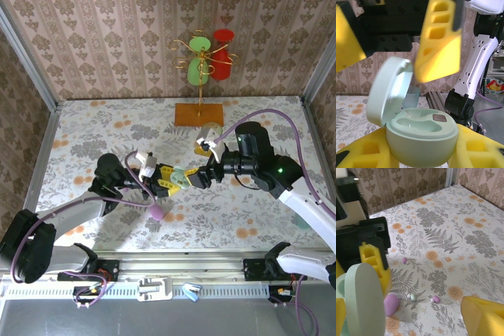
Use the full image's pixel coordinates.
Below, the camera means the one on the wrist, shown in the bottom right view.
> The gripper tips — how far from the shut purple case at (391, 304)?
approx. 29.4 cm
